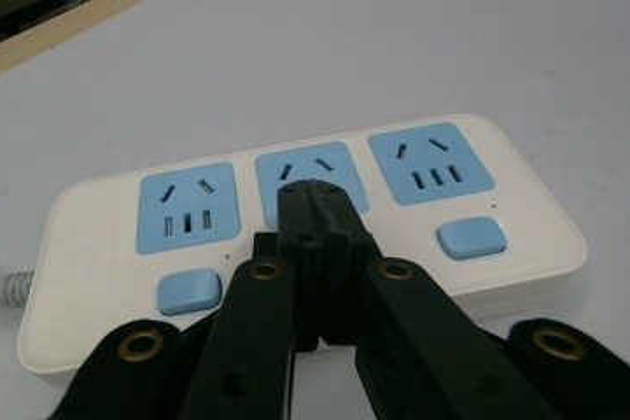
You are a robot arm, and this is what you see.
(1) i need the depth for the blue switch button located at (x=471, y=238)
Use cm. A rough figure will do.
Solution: 11 centimetres.
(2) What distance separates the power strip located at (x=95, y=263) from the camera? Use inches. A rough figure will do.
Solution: 5 inches.
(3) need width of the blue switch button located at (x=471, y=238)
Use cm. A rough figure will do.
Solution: 1 centimetre.
